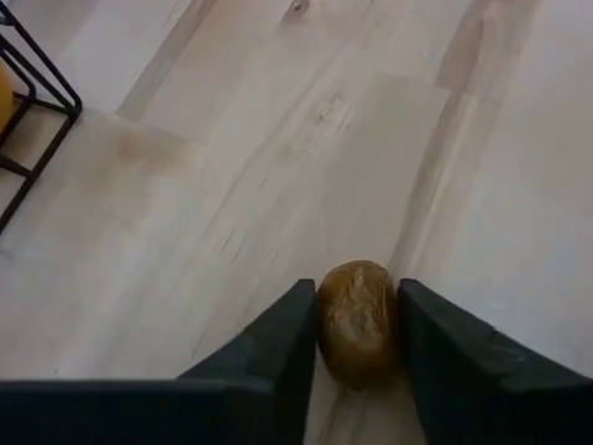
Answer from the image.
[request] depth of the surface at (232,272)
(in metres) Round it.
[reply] 0.12
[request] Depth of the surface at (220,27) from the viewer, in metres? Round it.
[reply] 0.16
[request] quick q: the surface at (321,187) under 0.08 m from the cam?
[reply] No.
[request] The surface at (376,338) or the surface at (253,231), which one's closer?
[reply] surface at (376,338)
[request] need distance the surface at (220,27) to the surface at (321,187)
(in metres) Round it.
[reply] 0.08
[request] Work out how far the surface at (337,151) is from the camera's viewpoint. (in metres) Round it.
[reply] 0.13
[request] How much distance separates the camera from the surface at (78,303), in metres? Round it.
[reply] 0.13
